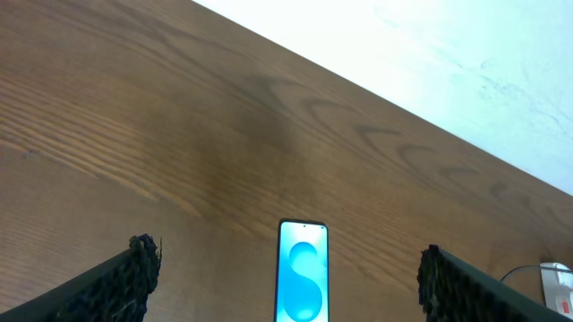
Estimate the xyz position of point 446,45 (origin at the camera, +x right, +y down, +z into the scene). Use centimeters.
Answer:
(25.3, -18.7, 46.4)

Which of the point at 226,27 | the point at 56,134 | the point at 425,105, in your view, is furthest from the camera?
the point at 425,105

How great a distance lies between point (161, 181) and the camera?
15.20 inches

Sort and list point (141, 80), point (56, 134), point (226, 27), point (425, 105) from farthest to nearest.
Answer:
point (425, 105), point (226, 27), point (141, 80), point (56, 134)

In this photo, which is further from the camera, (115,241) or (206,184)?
(206,184)

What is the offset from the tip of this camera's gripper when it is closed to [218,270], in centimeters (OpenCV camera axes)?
(-8.9, 10.6, 27.4)

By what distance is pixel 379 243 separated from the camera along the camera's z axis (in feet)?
1.530

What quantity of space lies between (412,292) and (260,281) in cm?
24.7

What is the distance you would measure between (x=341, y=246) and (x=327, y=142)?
0.174 metres

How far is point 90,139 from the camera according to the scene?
0.375m

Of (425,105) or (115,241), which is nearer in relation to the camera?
(115,241)

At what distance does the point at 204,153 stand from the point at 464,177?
1.692 ft

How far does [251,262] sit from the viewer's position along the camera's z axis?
38.7cm

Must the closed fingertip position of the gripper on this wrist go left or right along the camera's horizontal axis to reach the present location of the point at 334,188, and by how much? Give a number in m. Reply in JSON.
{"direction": "right", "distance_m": 0.075}

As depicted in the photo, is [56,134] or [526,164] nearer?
[56,134]

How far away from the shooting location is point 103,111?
393mm

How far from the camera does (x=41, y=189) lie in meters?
0.336

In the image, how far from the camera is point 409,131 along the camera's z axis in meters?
0.589

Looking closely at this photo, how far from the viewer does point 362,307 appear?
1.368ft

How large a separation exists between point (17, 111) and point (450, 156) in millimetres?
720

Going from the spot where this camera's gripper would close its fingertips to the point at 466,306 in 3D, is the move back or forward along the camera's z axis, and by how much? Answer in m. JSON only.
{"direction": "back", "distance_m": 0.018}

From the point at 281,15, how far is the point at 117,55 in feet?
0.884

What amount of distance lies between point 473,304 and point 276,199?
365mm

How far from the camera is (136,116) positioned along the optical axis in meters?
0.407

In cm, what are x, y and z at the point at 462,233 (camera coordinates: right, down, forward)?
(32.3, 13.4, 53.6)

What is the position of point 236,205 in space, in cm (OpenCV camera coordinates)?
(-7.3, 6.2, 40.9)

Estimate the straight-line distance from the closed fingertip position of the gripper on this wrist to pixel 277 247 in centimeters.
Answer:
32.3
